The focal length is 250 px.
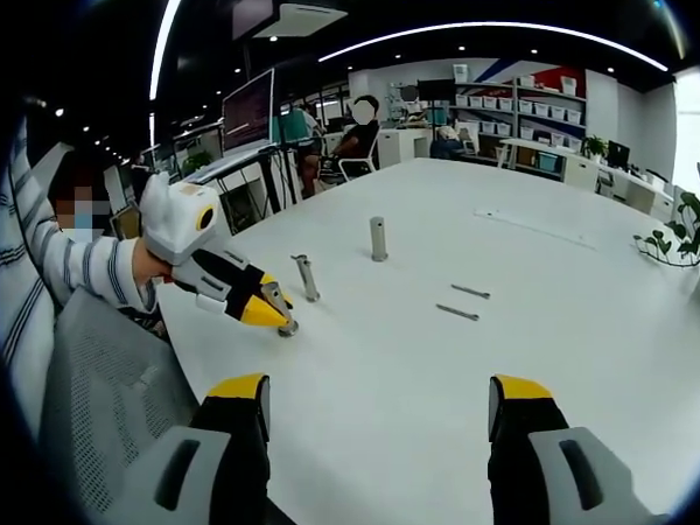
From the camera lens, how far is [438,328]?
9.65 inches

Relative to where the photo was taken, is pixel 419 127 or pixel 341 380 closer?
pixel 341 380

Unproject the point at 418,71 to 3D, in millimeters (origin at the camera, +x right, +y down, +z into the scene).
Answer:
(1437, -4328, 4205)

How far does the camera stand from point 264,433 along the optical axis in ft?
0.24

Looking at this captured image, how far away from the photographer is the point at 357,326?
26.7 cm

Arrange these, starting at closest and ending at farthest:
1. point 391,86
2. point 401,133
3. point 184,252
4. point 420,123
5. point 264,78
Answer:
point 184,252 < point 264,78 < point 401,133 < point 420,123 < point 391,86

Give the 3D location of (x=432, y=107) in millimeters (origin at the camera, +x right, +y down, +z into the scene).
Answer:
(1222, -2409, 3140)

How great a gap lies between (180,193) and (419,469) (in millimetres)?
302

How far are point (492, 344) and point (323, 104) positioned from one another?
637.6 centimetres

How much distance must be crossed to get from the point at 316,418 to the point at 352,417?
0.03 metres

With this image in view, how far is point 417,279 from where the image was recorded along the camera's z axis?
32.1 cm

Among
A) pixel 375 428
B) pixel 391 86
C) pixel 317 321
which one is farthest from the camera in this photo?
pixel 391 86

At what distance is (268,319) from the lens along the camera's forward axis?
235mm

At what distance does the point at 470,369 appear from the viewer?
19.5 cm

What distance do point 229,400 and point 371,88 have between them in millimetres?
6618

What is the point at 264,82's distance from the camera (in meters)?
0.56

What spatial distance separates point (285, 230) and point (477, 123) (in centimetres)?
517.2

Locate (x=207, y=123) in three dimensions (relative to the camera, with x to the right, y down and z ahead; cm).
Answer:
(-330.2, -317.0, 429.0)

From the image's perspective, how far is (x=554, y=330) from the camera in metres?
0.20

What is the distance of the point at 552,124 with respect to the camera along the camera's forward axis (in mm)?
2892

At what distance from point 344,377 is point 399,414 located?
63mm

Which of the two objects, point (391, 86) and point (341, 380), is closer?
point (341, 380)

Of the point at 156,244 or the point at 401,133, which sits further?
the point at 401,133
